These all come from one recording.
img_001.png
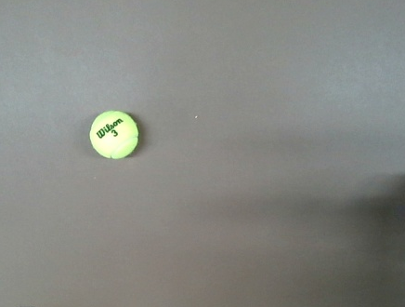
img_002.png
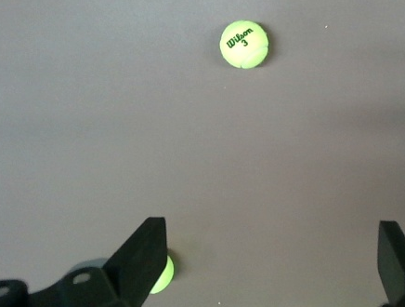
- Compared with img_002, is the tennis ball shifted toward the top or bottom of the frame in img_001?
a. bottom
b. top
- a. bottom
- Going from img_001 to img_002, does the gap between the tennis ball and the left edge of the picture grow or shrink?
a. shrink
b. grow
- b. grow
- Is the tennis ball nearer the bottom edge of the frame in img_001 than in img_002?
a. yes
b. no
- a. yes
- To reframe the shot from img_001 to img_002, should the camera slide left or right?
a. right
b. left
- b. left
